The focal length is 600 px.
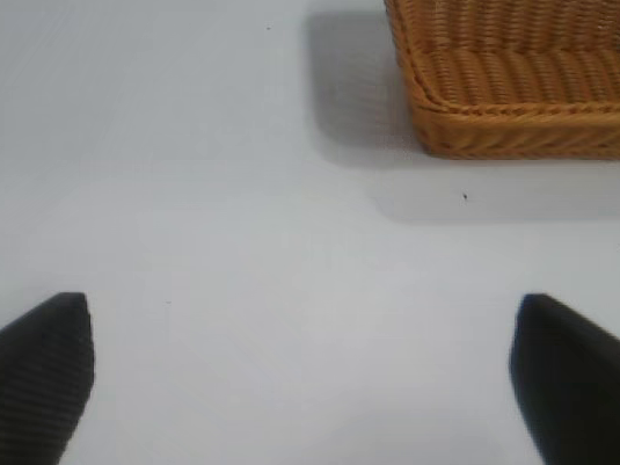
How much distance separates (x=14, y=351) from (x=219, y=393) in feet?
0.829

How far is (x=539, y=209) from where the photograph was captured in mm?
415

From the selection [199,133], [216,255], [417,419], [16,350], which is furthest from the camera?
[199,133]

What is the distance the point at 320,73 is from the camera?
484 millimetres

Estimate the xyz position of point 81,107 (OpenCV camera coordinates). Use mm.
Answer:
(-172, -95, 450)

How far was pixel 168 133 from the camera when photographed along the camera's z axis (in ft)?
1.439

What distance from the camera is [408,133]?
447 millimetres

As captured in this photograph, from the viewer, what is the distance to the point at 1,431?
9.2 cm

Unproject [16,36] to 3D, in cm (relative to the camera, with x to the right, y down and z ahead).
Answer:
(-24.1, -16.1, 48.7)

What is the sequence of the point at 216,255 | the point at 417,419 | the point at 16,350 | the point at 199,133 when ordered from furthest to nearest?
1. the point at 199,133
2. the point at 216,255
3. the point at 417,419
4. the point at 16,350

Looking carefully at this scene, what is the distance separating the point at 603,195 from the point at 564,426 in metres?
0.362

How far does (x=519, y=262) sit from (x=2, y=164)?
1.175 feet

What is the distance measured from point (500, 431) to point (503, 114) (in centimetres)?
18.5

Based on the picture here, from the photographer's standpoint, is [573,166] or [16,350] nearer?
[16,350]

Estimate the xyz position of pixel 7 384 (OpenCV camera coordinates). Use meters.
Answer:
(-0.046, 0.023, 0.093)

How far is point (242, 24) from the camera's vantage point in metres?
0.510

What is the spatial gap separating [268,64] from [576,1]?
25.2 centimetres

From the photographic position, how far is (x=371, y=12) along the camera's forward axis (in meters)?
0.529

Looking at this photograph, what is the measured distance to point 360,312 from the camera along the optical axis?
368 millimetres

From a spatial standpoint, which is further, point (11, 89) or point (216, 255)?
point (11, 89)

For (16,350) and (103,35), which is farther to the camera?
(103,35)

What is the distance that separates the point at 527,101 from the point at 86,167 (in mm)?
335

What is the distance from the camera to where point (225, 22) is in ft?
1.676
